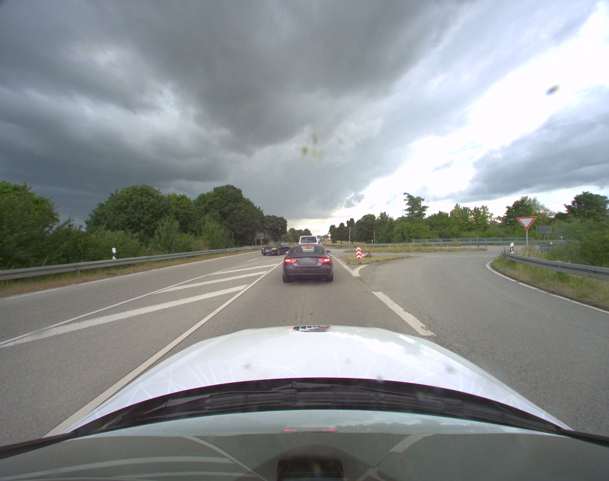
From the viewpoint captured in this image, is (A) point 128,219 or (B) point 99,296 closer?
(B) point 99,296

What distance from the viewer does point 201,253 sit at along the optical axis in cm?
1978

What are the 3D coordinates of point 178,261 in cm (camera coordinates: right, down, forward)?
(-896, 155, 1572)

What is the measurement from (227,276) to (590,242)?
21660 millimetres

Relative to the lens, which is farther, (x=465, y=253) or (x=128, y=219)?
(x=128, y=219)

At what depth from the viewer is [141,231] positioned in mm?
29954

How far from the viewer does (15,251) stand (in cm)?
842

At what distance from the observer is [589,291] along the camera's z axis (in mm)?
5742

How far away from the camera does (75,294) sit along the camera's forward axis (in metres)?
7.03

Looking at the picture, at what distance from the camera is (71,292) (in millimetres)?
7204

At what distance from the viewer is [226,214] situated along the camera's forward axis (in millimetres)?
45084

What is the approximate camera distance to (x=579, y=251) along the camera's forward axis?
14755 millimetres

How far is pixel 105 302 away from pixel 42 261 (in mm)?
6446

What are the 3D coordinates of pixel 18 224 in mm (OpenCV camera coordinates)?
(-11325, -557, 8892)

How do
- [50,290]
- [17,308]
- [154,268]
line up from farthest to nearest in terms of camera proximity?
[154,268] → [50,290] → [17,308]

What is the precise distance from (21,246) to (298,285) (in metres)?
10.9

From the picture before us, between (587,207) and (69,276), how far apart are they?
63.0 meters

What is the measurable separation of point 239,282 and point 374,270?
6.33m

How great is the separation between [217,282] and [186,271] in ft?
15.6

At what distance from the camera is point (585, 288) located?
5.85 metres

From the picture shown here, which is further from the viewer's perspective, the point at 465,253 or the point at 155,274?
the point at 465,253

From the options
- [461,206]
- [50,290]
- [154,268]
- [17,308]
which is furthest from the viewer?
[461,206]

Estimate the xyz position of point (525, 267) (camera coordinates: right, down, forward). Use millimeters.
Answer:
(9136, 1179, 9620)
